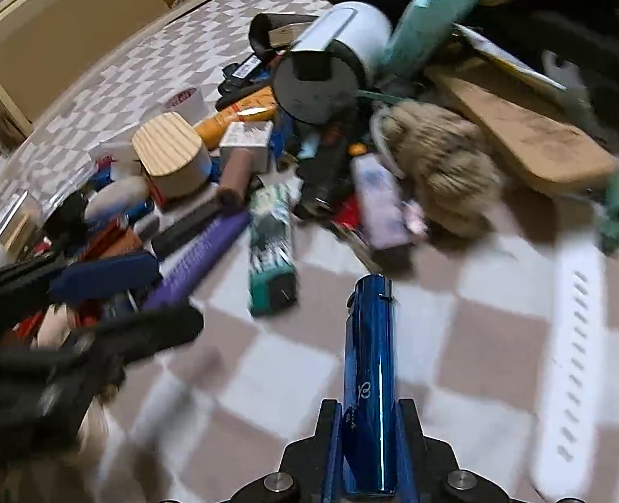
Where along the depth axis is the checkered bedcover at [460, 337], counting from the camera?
12.4 centimetres
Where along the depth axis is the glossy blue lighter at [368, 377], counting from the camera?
11.0 centimetres
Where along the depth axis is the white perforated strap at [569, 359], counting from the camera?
10.2 centimetres
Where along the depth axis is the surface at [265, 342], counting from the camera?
15.3 centimetres
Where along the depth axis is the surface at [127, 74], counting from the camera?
54.2 centimetres
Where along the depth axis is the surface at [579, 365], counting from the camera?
9.9 centimetres
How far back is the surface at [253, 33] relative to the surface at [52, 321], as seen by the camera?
14.0 centimetres
